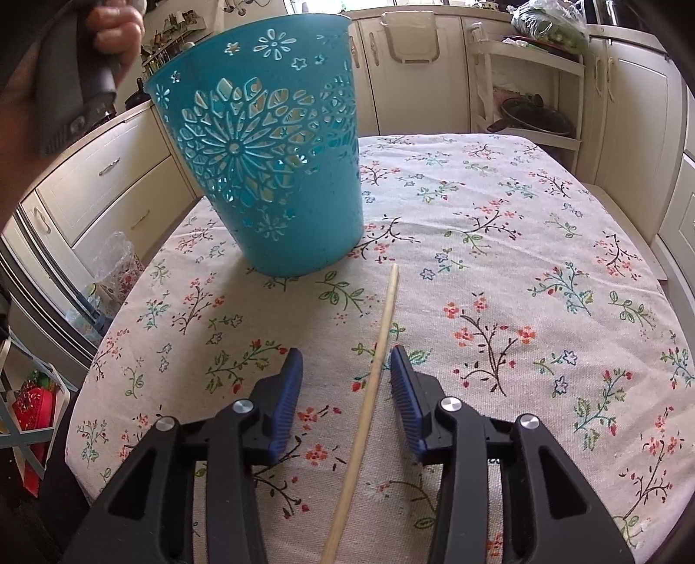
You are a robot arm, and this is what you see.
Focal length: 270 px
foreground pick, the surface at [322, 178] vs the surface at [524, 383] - The surface at [524, 383]
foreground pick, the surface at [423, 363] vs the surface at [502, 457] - The surface at [502, 457]
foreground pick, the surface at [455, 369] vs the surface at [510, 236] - The surface at [455, 369]
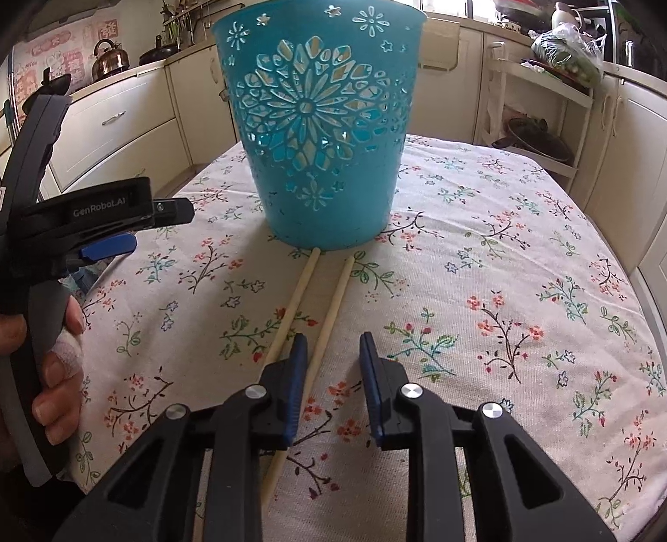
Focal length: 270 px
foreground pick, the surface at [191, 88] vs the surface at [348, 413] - The surface at [348, 413]
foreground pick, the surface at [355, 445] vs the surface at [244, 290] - The surface at [355, 445]
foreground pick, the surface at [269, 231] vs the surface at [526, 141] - The surface at [269, 231]
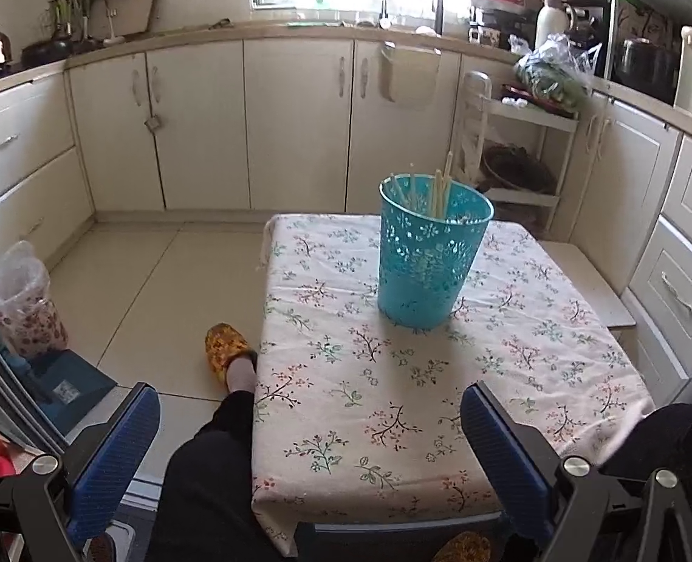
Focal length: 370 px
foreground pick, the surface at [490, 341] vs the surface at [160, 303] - The surface at [490, 341]
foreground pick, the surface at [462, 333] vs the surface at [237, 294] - The surface at [462, 333]
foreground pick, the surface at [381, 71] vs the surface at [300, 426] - The surface at [300, 426]
